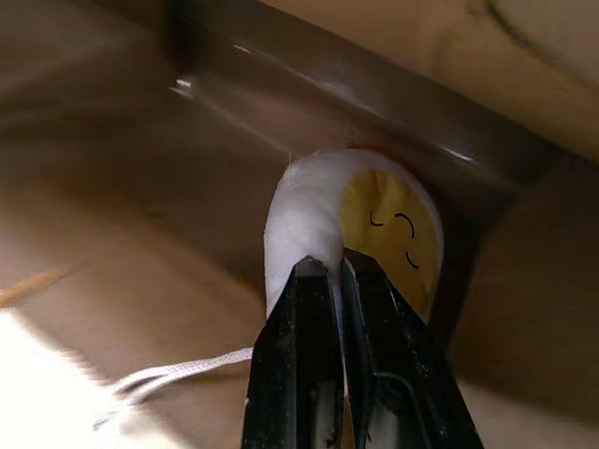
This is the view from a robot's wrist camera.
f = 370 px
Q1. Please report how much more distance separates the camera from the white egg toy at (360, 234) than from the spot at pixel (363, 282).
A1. approximately 4 cm

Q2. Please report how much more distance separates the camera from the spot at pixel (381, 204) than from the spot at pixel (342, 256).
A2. approximately 4 cm

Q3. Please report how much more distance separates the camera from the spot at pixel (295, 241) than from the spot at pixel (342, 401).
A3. approximately 4 cm

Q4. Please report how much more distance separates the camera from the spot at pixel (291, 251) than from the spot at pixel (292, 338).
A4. approximately 3 cm

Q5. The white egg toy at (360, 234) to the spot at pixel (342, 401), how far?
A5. approximately 6 cm

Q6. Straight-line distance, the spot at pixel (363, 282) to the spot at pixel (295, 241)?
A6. approximately 3 cm

